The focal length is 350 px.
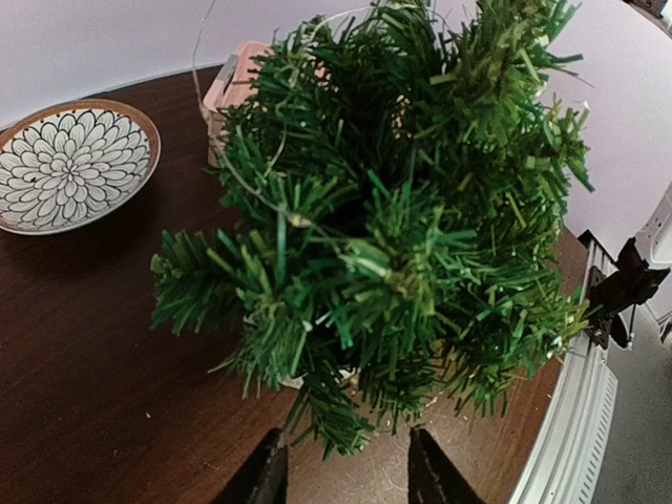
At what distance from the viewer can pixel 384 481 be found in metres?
0.249

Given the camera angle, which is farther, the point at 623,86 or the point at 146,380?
the point at 623,86

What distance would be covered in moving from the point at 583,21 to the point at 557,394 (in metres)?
0.662

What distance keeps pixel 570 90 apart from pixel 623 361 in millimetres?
522

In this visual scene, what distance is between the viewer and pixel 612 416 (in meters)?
0.382

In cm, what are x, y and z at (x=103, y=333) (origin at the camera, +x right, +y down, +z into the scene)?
(-19.3, 5.6, 23.3)

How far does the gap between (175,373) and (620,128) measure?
31.91 inches

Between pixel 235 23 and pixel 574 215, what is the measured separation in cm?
79.6

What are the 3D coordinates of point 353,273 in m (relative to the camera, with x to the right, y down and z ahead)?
(0.002, 0.002, 0.078)

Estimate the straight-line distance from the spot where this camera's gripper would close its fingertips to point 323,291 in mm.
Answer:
47

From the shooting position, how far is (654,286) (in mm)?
395

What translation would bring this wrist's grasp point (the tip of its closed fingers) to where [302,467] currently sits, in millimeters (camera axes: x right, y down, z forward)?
(-33, 101, 142)

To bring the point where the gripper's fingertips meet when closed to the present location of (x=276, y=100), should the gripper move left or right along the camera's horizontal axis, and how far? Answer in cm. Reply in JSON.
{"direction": "left", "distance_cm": 2.8}

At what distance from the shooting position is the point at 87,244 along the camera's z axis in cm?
26.6

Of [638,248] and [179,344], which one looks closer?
[179,344]

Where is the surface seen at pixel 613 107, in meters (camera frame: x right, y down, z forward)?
(0.524, -0.304, 0.508)

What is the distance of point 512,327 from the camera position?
107mm

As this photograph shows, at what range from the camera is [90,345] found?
22.3cm

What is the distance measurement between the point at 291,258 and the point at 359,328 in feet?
0.078

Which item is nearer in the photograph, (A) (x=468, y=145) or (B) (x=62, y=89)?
(A) (x=468, y=145)

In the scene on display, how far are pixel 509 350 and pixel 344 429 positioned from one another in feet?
0.232

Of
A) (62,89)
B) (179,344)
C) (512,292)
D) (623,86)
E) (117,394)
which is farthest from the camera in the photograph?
(623,86)

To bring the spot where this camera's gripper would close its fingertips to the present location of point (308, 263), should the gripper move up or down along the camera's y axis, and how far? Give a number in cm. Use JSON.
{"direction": "up", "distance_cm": 5.3}

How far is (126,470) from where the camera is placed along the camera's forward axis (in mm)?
186

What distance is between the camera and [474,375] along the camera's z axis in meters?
0.115

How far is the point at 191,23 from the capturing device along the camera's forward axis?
43.8 centimetres

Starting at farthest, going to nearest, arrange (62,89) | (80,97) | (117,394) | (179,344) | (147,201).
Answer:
(80,97)
(62,89)
(147,201)
(179,344)
(117,394)
